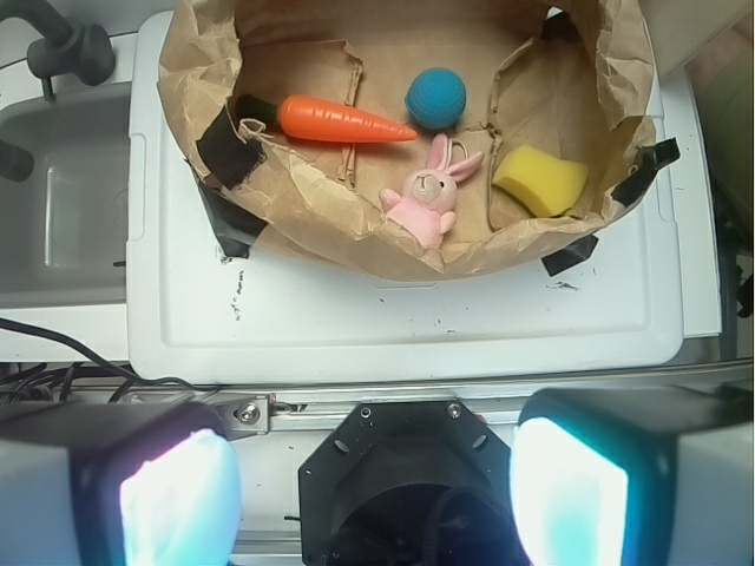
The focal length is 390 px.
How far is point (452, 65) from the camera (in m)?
0.286
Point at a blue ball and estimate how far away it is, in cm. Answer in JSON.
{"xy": [437, 97], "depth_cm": 25.8}
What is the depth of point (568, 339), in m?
0.272
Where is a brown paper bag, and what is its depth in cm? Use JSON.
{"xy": [568, 94], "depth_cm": 27.1}
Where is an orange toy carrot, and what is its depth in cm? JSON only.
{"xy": [302, 117], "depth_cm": 26.1}
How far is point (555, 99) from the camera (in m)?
0.278
